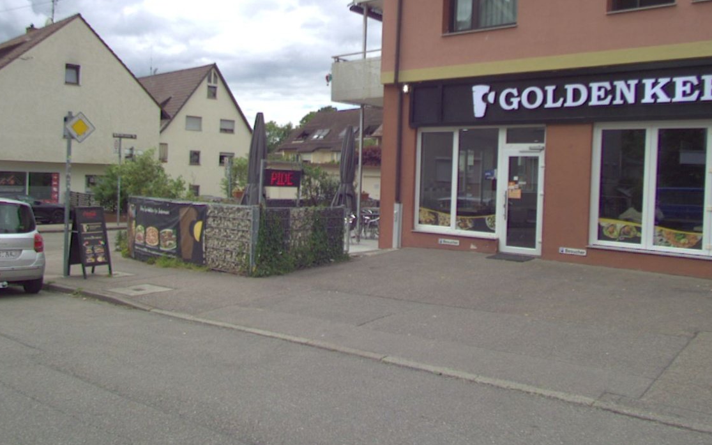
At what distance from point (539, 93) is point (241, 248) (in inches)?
260

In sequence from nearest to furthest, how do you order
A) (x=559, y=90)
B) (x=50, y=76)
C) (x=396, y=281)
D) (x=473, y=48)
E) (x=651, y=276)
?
1. (x=396, y=281)
2. (x=651, y=276)
3. (x=559, y=90)
4. (x=473, y=48)
5. (x=50, y=76)

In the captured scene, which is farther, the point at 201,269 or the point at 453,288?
the point at 201,269

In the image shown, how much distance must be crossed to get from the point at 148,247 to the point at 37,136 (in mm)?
21669

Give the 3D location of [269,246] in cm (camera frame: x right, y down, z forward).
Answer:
(-159, 43, 1157)

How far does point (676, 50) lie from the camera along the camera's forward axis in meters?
11.3

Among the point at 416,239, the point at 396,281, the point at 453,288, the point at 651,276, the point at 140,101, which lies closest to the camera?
the point at 453,288

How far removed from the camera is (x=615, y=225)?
485 inches

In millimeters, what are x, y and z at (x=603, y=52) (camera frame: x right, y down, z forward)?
(4587, -3091, 12021)

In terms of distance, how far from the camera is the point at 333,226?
13064 millimetres

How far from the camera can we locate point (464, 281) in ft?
35.4

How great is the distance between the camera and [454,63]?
1392 centimetres

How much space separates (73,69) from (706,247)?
3066 centimetres

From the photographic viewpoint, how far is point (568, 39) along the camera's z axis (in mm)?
12425

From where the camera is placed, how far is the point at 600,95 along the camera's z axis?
40.2 ft

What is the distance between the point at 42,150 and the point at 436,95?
2476cm

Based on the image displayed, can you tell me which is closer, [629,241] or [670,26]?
[670,26]

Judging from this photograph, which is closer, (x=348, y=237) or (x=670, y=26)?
(x=670, y=26)

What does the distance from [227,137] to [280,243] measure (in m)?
42.4

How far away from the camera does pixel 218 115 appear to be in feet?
170

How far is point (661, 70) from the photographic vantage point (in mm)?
11538

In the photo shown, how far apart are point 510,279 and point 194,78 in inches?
1797

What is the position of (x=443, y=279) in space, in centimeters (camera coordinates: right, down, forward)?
(149, 94, 1120)
